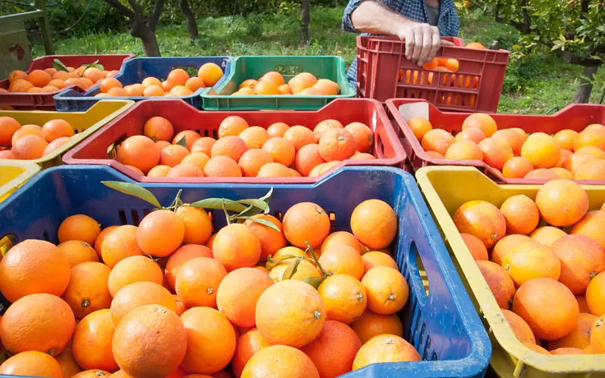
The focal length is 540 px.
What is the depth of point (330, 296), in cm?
62.4
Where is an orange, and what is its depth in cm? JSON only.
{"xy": [290, 313], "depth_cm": 56.5}
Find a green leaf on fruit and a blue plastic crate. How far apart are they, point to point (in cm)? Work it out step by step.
Green leaf on fruit: at (134, 191), depth: about 71.5 cm
Blue plastic crate: at (138, 76), depth: about 149.2 cm
Difference across the image: about 39.1 cm
Depth difference = 149.2 - 71.5 = 77.7 cm
Straight-line distance = sqrt(difference across the image^2 + depth difference^2) = sqrt(39.1^2 + 77.7^2) = 87.0 cm
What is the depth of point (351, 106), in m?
1.02
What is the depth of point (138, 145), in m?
0.86
